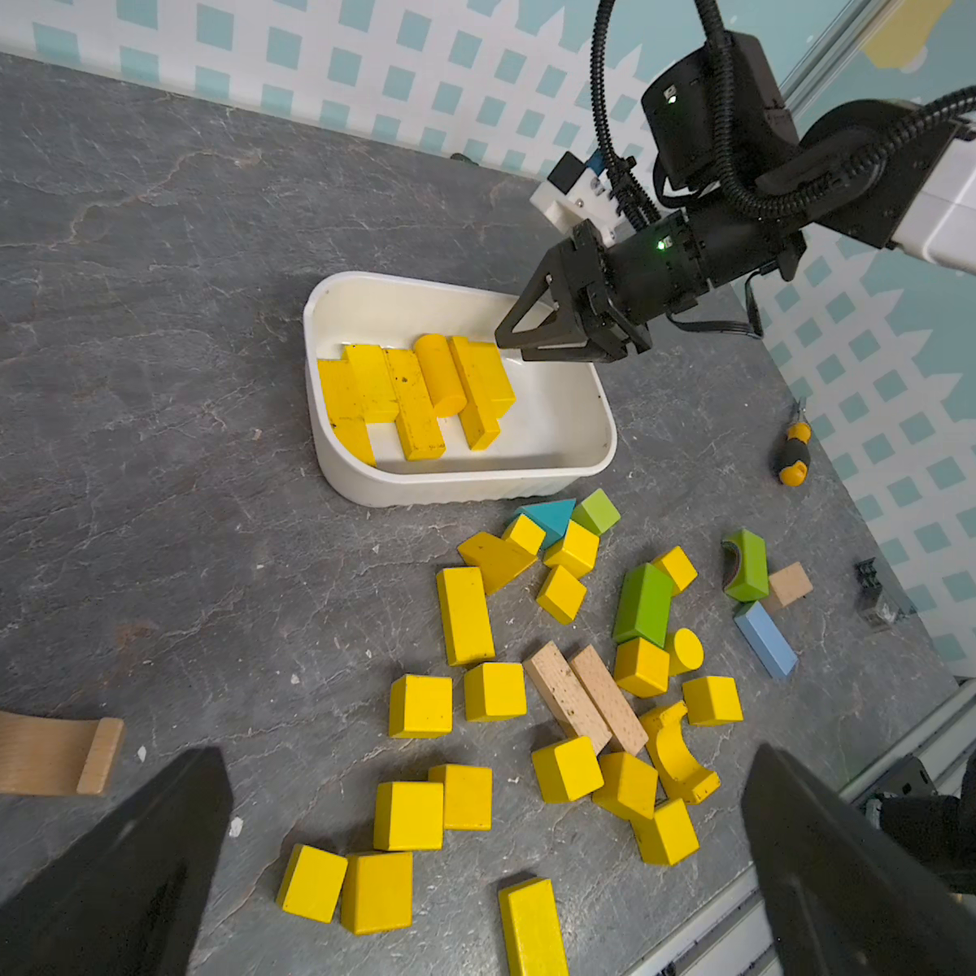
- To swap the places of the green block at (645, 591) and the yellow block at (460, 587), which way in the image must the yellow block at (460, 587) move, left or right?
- Right.
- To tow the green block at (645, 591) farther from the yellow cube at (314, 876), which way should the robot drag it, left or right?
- Right.
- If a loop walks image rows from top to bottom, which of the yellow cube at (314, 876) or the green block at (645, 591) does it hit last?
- The yellow cube.
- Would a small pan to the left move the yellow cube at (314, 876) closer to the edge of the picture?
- No.
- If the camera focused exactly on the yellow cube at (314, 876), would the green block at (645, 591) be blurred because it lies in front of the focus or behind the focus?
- Behind the focus.
